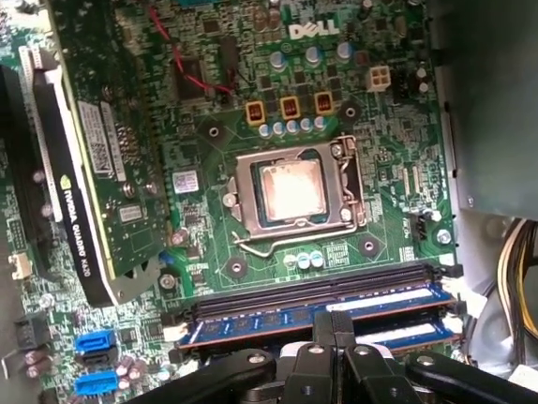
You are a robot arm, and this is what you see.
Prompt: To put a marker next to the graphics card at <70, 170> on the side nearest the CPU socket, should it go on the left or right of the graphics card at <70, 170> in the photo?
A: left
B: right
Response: B

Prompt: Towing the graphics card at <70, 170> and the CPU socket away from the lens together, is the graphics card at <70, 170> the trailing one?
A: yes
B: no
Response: A

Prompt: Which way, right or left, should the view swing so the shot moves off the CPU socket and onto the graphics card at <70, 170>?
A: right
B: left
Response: B

